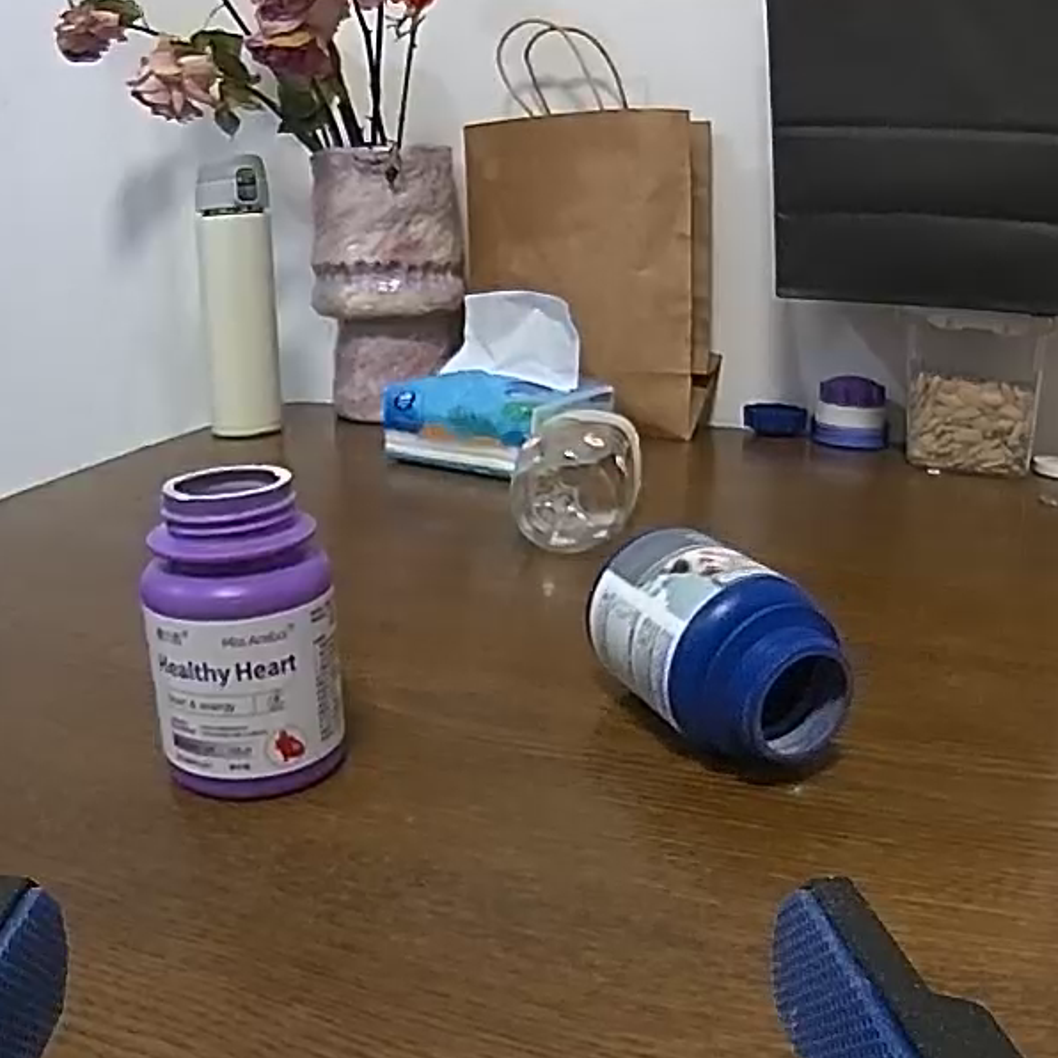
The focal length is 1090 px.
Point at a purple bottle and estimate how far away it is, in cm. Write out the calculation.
Position in the image: (235, 590)
Endpoints: (146, 640), (332, 623)
Size in the image = √((332 − 146)² + (640 − 623)²) = 187 px
True size ≈ 6.0 cm
Distance = focal length × true size ÷ size in the image = 1090 × 6.0 ÷ 187 = 35.0 cm
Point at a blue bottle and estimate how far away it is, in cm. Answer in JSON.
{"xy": [698, 629], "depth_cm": 34.0}
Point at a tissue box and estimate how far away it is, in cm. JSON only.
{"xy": [471, 421], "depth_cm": 72.9}
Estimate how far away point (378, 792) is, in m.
0.355
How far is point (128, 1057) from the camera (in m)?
0.239
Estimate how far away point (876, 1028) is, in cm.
8.8
